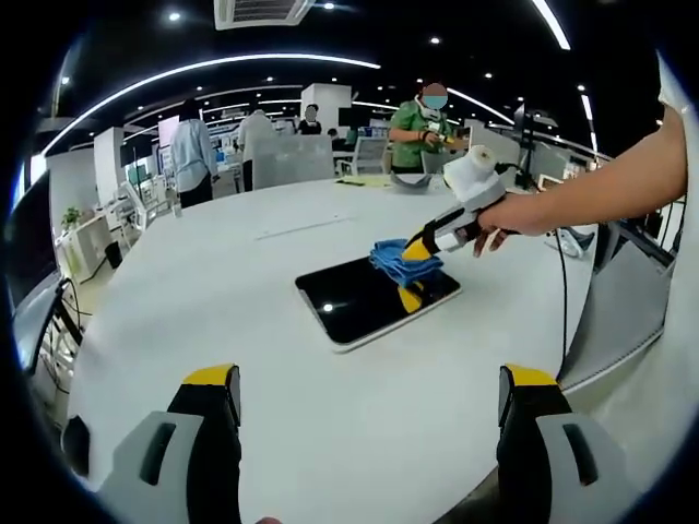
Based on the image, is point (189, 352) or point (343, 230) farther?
point (343, 230)

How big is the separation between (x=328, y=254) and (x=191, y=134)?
81.78 inches

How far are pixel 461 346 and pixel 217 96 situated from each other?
728.8cm

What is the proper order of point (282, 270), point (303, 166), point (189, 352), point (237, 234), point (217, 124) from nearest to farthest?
1. point (189, 352)
2. point (282, 270)
3. point (237, 234)
4. point (303, 166)
5. point (217, 124)

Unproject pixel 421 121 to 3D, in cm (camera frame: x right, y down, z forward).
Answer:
(40.1, -101.4, 134.9)

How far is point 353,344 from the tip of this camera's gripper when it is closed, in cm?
14.2

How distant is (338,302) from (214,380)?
248 mm

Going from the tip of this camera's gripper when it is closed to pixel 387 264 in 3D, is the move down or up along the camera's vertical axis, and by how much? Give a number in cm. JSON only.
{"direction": "up", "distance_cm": 5.4}

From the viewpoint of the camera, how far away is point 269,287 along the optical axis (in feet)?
1.158

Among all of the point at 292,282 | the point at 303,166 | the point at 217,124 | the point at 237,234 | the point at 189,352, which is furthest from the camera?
the point at 217,124

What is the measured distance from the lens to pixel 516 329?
0.912ft

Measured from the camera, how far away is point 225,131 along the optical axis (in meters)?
4.655

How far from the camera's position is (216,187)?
2.160 metres

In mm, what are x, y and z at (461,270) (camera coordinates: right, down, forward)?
(185, 6, 412)

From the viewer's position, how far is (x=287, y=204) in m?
0.748

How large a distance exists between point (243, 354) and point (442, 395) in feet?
0.763

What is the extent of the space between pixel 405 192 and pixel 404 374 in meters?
0.831

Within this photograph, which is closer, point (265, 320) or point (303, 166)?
point (265, 320)

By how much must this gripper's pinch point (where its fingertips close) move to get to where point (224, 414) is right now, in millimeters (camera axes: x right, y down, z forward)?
(-48, 3, -64)

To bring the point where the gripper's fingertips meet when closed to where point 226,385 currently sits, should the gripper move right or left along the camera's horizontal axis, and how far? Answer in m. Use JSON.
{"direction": "left", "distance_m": 0.054}

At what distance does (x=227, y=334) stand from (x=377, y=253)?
10.39 inches

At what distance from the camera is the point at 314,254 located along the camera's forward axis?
448mm

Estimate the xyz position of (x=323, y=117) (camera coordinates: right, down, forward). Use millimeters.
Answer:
(-1007, -3803, 4930)

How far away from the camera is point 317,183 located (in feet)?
3.441

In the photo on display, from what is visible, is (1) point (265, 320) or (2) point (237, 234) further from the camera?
(2) point (237, 234)

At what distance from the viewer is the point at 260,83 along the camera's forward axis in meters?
4.008

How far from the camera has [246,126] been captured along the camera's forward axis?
5.321ft
